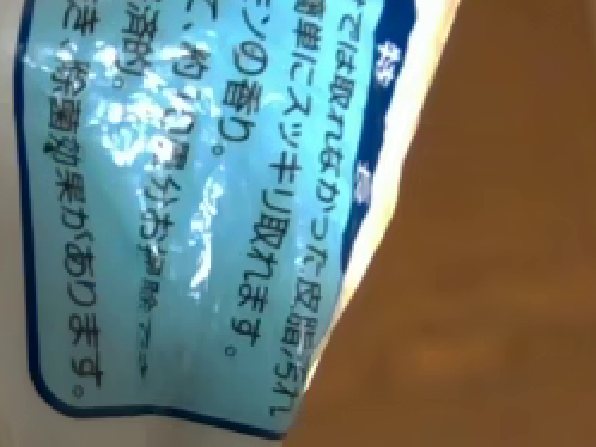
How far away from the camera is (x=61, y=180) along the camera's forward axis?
2.49 inches

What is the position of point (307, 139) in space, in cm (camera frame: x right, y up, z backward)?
(0.0, 0.7, -7.1)

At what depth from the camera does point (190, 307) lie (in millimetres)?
66

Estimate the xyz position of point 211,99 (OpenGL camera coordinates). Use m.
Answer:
(-0.008, 0.011, -0.068)

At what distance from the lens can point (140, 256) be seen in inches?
2.55

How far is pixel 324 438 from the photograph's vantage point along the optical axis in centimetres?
30.4

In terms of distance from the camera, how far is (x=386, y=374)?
34.1 centimetres

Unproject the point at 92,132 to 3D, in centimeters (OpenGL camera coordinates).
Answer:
(-1.7, 0.8, -6.4)

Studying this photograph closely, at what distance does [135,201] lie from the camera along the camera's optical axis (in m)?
0.065

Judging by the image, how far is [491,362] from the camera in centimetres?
39.9

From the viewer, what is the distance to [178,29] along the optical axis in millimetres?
67

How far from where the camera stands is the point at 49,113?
0.208 feet
